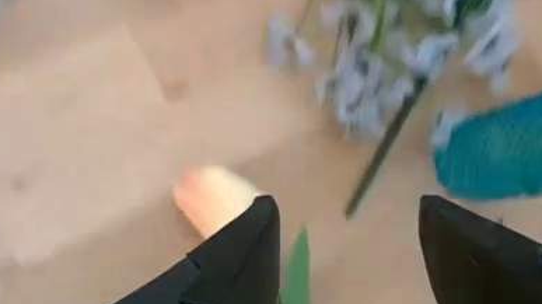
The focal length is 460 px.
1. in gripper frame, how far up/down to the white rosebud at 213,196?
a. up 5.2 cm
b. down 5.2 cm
b. down 5.2 cm
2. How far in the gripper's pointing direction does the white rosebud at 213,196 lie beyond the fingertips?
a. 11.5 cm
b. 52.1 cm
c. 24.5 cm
a. 11.5 cm
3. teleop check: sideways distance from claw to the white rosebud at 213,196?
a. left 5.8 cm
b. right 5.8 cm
a. left 5.8 cm
